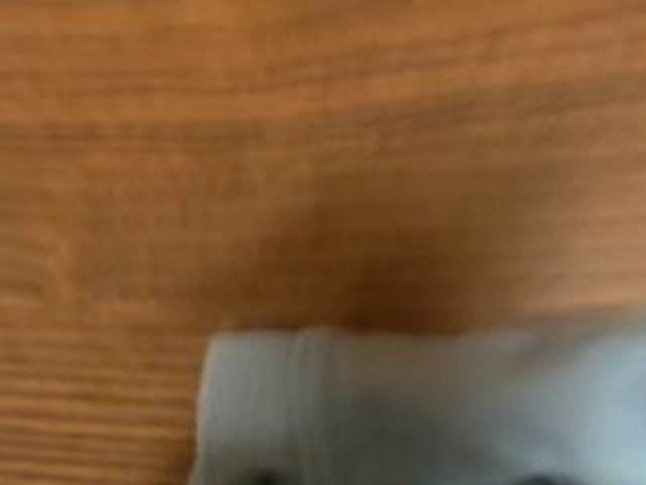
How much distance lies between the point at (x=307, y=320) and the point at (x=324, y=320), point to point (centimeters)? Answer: 0.3 centimetres
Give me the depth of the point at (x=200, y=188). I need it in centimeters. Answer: 14.1 centimetres
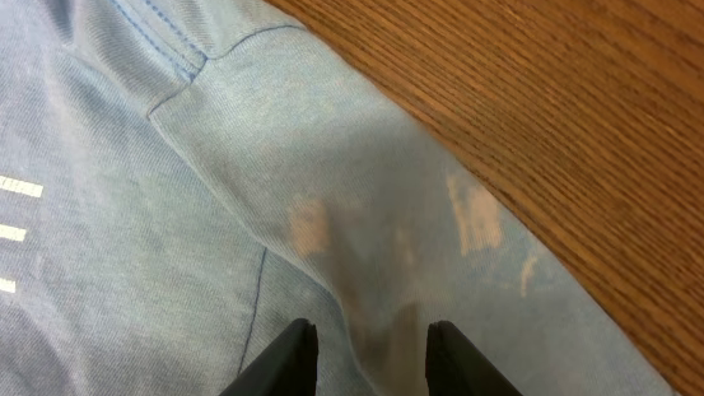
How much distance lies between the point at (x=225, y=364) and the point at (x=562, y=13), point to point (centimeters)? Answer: 15.1 centimetres
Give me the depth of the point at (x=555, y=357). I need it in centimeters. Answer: 12.1 centimetres
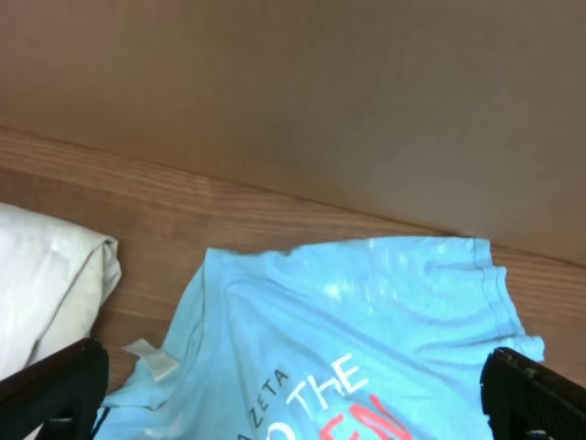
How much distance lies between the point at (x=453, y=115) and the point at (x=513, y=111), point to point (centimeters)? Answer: 3.6 centimetres
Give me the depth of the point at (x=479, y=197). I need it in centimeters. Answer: 36.3 centimetres
